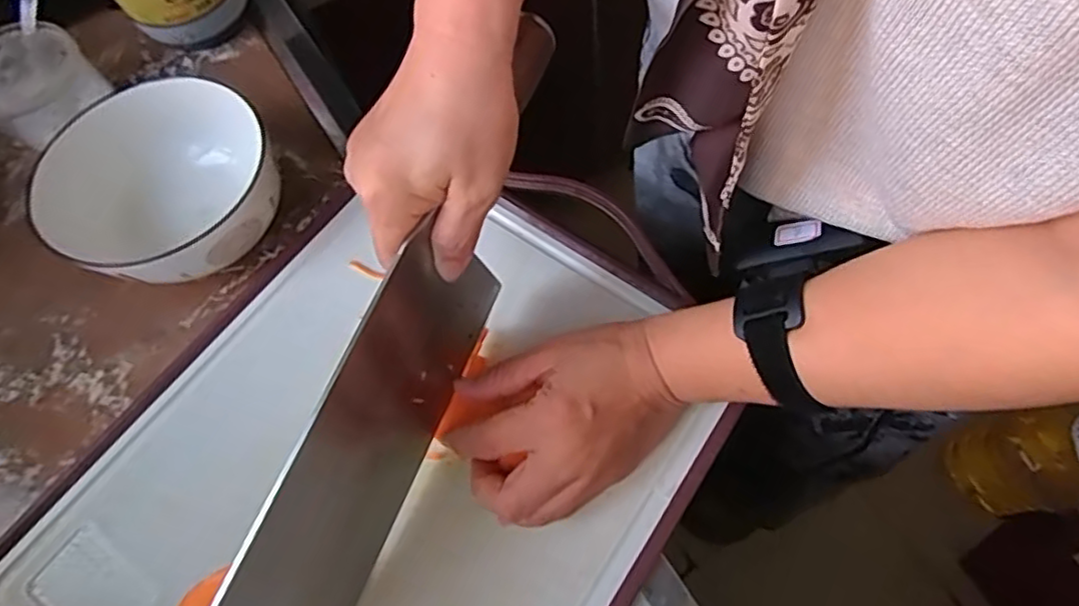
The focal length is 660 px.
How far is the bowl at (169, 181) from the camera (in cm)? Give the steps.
Endpoints: (29, 181), (280, 179)
True size ≈ 16.7 cm
Size in pixels = √((280 - 29)² + (181 - 179)²) = 251 px
Distance = focal length · true size / size in pixels = 660 · 16.7 / 251 = 43.9 cm
